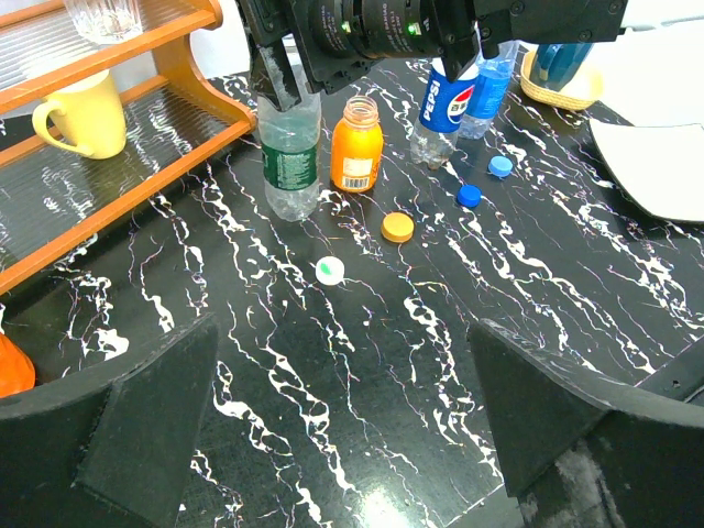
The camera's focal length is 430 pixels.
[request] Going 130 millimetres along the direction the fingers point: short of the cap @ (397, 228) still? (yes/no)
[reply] Yes
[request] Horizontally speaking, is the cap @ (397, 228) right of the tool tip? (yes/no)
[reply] Yes
